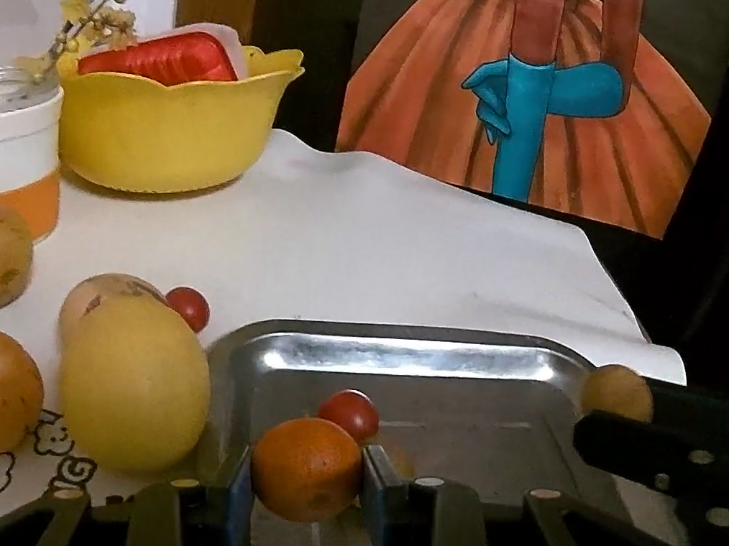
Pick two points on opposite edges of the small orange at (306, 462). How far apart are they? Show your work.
Real span ≈ 3.0 cm
Edges: (306, 417), (306, 522)
Apparent span = 522 - 417 = 105 px
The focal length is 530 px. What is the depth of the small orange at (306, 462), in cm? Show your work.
Depth = focal length × real span / apparent span = 530 × 3.0 / 105 = 15.1 cm
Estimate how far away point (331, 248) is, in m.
0.354
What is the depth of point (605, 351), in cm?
29.3
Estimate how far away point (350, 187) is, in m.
0.445
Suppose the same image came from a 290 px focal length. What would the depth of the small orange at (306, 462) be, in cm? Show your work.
Depth = focal length × real span / apparent span = 290 × 3.0 / 105 = 8.3 cm
